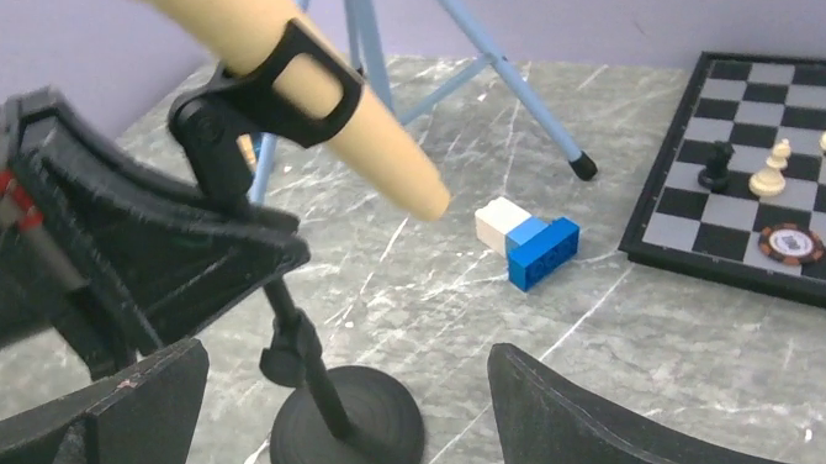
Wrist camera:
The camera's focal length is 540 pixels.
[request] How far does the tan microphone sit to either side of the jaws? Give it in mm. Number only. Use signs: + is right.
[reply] -37
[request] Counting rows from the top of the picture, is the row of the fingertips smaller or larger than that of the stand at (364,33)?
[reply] larger
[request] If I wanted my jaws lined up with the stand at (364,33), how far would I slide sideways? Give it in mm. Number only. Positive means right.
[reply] 4
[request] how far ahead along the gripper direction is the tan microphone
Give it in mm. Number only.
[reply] 101
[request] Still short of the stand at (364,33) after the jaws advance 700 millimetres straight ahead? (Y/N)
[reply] N
